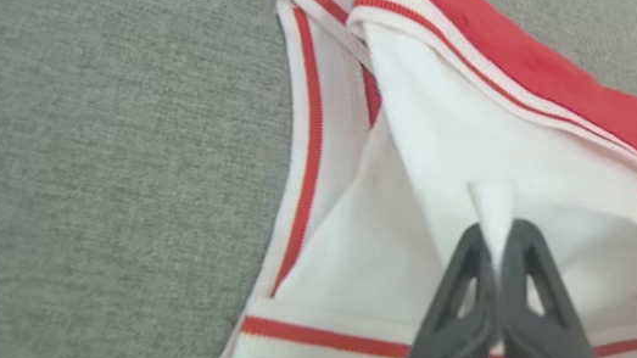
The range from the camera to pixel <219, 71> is 18.6 centimetres.
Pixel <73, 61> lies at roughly 17.7 centimetres from the camera.
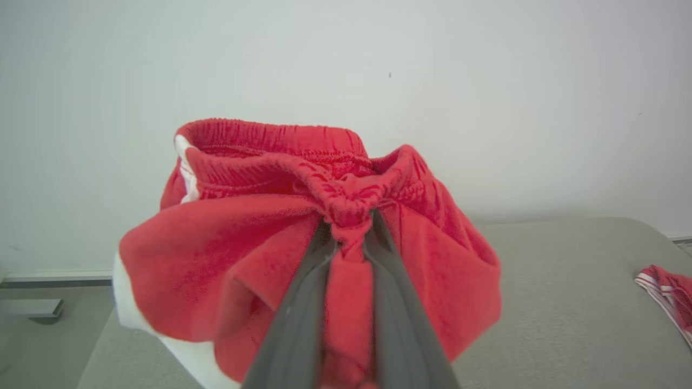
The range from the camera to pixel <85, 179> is 45.8 centimetres.
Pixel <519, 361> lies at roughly 33.7 centimetres from the camera.
